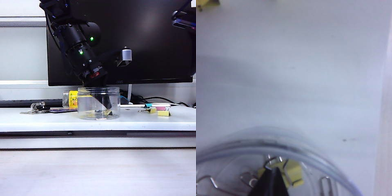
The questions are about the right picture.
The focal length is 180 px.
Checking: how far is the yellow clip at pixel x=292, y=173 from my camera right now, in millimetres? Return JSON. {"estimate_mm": 115}
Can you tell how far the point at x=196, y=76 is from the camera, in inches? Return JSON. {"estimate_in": 4.9}
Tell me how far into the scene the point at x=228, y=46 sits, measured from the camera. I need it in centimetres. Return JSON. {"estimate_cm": 12.7}
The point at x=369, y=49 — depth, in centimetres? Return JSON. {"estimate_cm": 13.5}
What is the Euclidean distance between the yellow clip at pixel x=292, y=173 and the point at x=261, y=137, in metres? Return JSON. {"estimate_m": 0.031}
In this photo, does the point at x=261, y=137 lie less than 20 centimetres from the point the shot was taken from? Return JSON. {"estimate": true}
